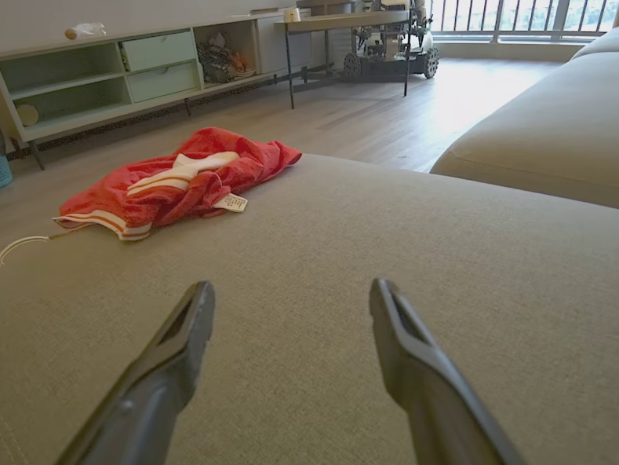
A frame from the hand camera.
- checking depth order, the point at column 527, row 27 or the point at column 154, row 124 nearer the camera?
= point at column 154, row 124
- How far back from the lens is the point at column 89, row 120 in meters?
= 1.91
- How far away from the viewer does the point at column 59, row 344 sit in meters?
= 0.28
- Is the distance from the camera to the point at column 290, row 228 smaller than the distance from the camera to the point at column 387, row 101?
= yes
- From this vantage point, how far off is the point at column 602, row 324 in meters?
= 0.24
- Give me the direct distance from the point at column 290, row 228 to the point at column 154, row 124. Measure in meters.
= 2.24
